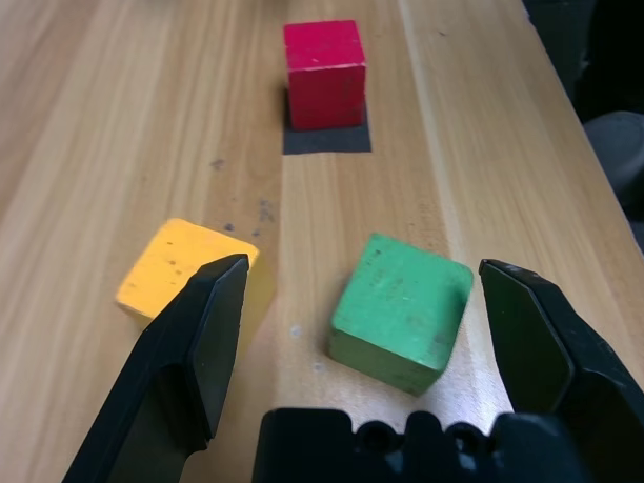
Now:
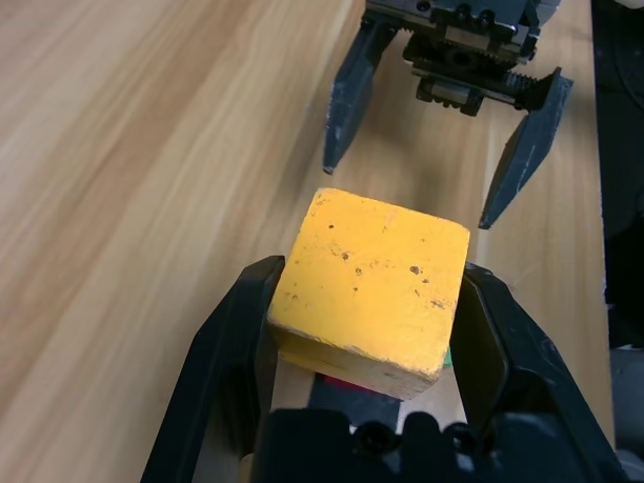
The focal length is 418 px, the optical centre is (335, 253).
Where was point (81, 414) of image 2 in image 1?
[71, 197]
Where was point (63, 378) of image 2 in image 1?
[46, 179]
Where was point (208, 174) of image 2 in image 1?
[139, 25]
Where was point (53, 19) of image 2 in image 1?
out of view
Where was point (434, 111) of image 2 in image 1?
out of view
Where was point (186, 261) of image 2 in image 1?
[137, 81]
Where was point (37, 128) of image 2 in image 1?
out of view
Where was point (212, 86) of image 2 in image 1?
out of view
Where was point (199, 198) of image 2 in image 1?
[135, 41]
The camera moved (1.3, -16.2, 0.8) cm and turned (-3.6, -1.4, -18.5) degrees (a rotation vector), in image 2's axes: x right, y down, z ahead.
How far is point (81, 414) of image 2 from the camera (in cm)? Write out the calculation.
Match in image 1: (71, 197)
Lens distortion: small
With the camera's turn undone = (71, 197) rotated by (3.6, 1.4, 18.5) degrees = (116, 92)
Parallax in y = 92 − 414 = -322 px
Pixels from centre = 92 − 253 = -161 px
Depth = (focal length × move down − pixels from centre × move ahead) / parallax = (418 × (-16.2) − (-161) × 0.8) / (-322) = (-6771.6 − (-128.8)) / (-322) = -6642.8 / (-322) = 20.6 cm
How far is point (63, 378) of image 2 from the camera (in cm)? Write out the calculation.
Match in image 1: (46, 179)
Lens distortion: small
With the camera's turn undone = (46, 179) rotated by (3.6, 1.4, 18.5) degrees = (98, 66)
Parallax in y = 66 − 378 = -312 px
Pixels from centre = 66 − 253 = -187 px
Depth = (focal length × move down − pixels from centre × move ahead) / parallax = (418 × (-16.2) − (-187) × 0.8) / (-312) = (-6771.6 − (-149.6)) / (-312) = -6622 / (-312) = 21.2 cm
